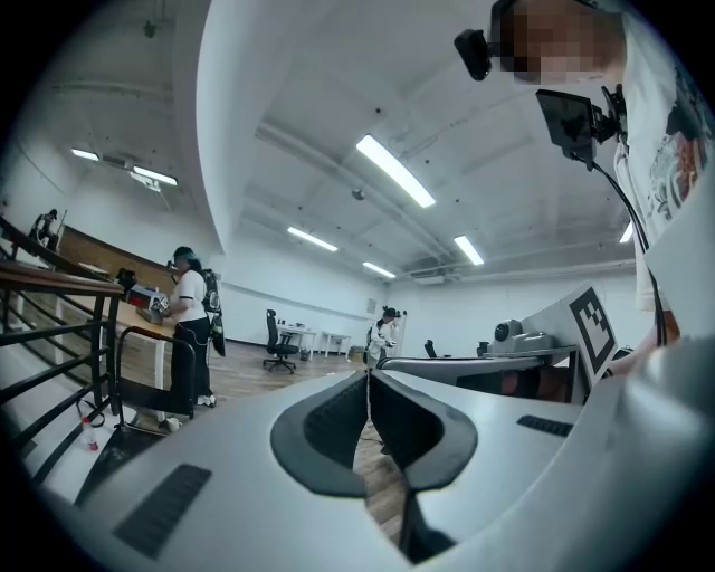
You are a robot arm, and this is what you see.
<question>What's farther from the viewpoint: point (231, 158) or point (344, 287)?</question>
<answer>point (344, 287)</answer>
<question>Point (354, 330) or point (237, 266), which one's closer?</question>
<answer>point (237, 266)</answer>
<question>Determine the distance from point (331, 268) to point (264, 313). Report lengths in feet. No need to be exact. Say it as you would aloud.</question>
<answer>eight feet</answer>
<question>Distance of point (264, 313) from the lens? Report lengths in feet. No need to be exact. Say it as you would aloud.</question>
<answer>fourteen feet</answer>
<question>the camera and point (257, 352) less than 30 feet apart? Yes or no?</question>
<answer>yes</answer>
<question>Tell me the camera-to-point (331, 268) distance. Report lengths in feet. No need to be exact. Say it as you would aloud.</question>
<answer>eighteen feet</answer>
